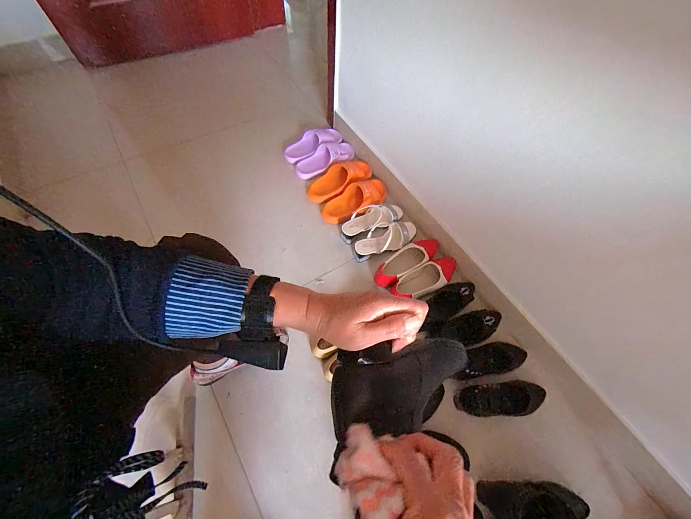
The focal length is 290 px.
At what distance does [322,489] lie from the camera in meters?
0.645

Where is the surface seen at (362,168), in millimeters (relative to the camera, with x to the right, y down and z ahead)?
(63, -336, 1085)

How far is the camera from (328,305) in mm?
309

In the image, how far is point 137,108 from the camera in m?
1.138

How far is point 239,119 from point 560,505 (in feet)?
5.262

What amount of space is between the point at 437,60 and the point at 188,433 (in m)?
1.246

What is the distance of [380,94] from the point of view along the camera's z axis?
1049 millimetres

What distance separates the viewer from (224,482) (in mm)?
664

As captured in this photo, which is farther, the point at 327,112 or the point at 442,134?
the point at 327,112

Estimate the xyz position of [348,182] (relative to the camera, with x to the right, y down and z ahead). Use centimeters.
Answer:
(1.0, -26.5, 100.8)

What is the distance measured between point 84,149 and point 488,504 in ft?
5.734

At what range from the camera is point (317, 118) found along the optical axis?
129.9 centimetres

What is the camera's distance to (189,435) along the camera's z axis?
68.9 cm

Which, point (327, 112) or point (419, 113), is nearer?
point (419, 113)

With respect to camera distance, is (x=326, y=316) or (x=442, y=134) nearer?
(x=326, y=316)

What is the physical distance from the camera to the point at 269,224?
988mm

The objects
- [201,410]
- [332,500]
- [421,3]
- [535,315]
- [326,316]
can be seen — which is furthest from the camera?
[535,315]

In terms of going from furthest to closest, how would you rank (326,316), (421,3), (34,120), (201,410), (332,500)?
(34,120) → (421,3) → (201,410) → (332,500) → (326,316)

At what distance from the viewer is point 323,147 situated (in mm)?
1085

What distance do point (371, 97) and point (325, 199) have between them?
418 millimetres

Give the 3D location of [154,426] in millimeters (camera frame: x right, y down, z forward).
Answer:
(-444, 388, 680)

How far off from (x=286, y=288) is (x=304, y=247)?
24.92 inches

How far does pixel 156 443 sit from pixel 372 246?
72.4cm
